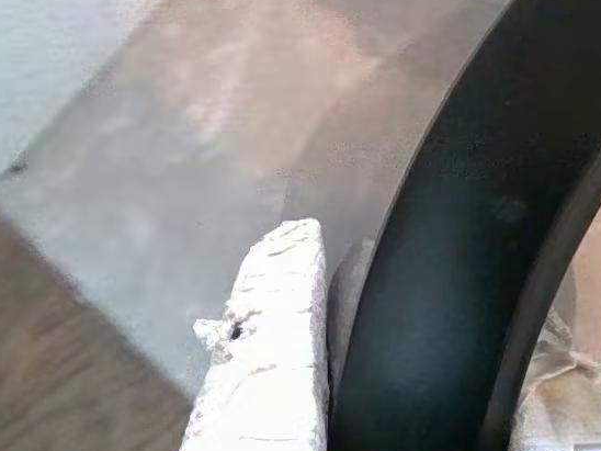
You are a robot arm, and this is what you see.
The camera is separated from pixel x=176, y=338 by 517 millimetres.
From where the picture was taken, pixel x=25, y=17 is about 463 millimetres away.
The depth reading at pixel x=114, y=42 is 547 millimetres.
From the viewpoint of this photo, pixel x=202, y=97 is 556 millimetres away.
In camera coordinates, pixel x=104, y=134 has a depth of 557 millimetres.
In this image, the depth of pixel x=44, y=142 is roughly 561 millimetres.
